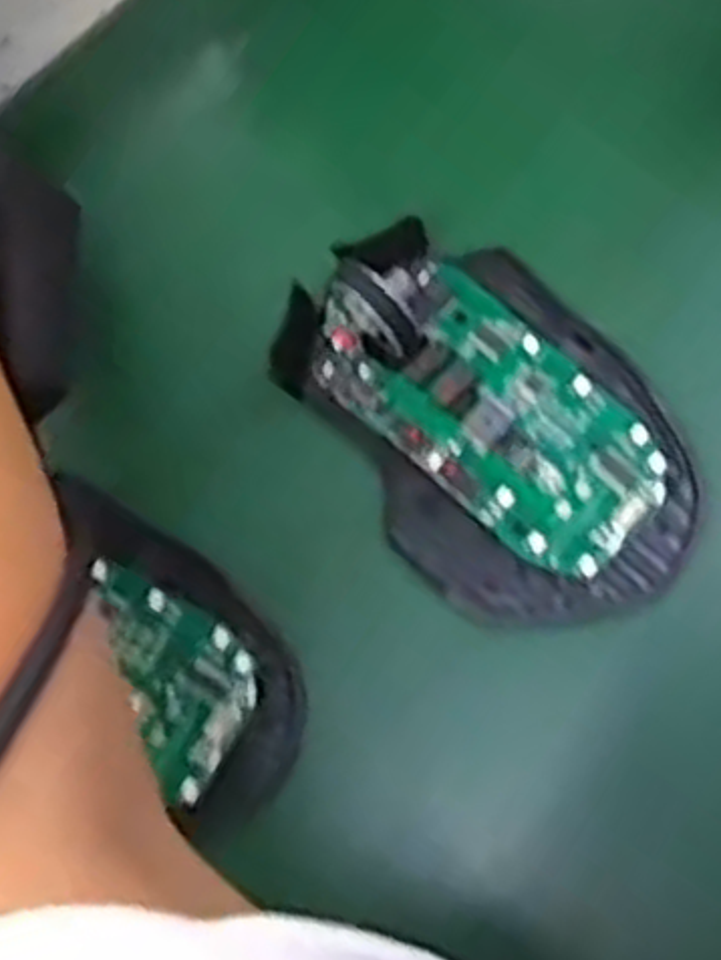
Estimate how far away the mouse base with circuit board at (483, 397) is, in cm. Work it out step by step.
Edge pixels: (340, 243), (635, 609)
Actual size ~ 11.4 cm
Size in the image = sqrt((635 - 340)**2 + (609 - 243)**2) = 470 px
Focal length ~ 1350 px
Depth = focal length * actual size / size in the image = 1350 * 11.4 / 470 = 32.7 cm
